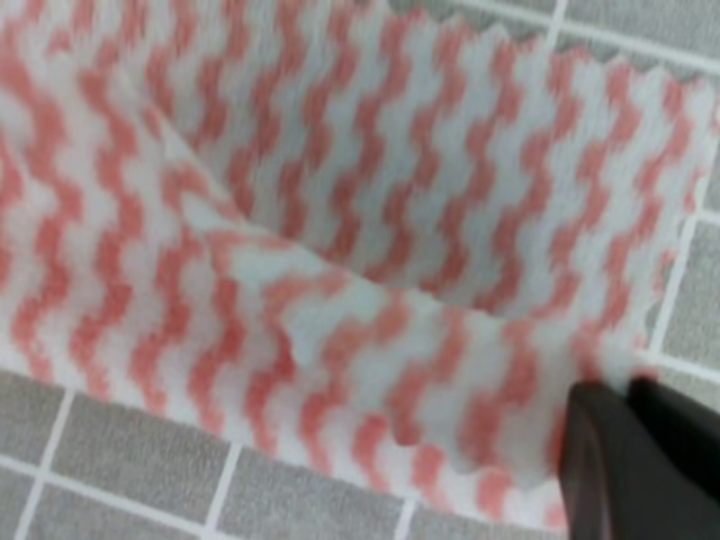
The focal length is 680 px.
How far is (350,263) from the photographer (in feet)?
0.60

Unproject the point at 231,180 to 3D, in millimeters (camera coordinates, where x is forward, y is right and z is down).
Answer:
(183, -31, -29)

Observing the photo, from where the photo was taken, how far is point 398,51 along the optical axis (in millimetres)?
186

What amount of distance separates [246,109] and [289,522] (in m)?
0.11

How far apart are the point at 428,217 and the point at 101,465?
11.2cm

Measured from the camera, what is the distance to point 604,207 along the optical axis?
181 millimetres

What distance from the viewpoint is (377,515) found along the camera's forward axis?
18.4 centimetres

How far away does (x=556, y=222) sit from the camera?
7.11 inches

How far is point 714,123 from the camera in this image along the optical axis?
0.606 feet

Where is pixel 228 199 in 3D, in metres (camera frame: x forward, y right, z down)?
(0.180, -0.031, -0.024)

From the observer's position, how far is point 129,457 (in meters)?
0.19

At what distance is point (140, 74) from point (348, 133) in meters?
0.06

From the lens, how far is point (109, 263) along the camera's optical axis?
0.16m

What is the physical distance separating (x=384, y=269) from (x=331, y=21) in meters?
0.07

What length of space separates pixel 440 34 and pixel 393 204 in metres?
0.05

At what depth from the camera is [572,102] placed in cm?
18.4

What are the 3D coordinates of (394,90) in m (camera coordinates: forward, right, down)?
(0.185, 0.012, -0.054)

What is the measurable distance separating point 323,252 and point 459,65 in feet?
0.20
